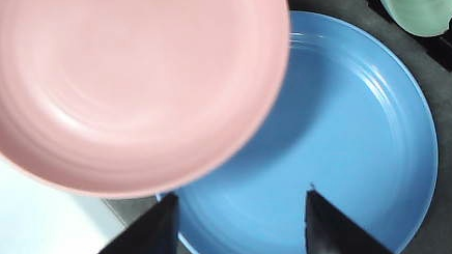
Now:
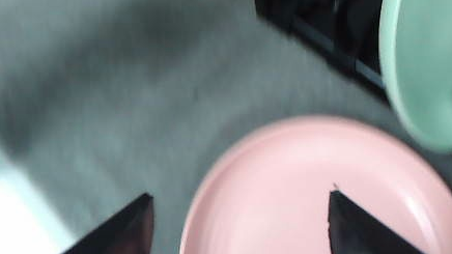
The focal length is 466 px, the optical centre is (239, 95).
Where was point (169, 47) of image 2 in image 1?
out of view
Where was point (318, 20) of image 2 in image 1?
out of view
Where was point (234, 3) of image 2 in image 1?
out of view
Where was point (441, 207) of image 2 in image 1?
[405, 96]
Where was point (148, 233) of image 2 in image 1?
on the gripper
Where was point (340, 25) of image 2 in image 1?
out of view
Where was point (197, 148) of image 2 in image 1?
hidden
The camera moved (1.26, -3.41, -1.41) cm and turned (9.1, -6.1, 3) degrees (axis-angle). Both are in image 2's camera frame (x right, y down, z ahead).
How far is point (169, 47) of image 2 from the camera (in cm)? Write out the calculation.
Same point in image 1: out of view, so can't triangulate
Estimated depth ≈ 44.9 cm
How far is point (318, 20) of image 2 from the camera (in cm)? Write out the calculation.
Same point in image 1: out of view, so can't triangulate
Estimated depth ≈ 41.1 cm
